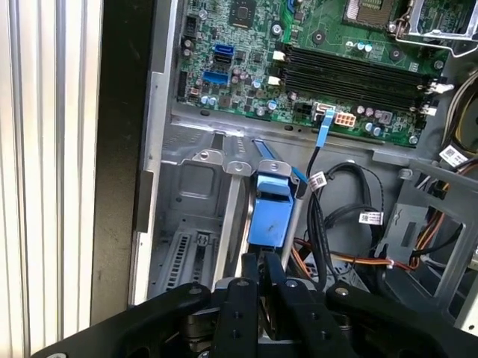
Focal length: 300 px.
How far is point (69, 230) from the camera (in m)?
0.331
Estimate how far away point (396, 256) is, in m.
0.289
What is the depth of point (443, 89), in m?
0.268
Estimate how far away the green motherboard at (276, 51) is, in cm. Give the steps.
Actual span ≈ 23.5 cm
Endpoints: (182, 36), (437, 79)
Span in the image = √((437 − 182)² + (79 − 36)²) = 259 px
Depth = focal length × actual span ÷ span in the image = 300 × 23.5 ÷ 259 = 27.2 cm
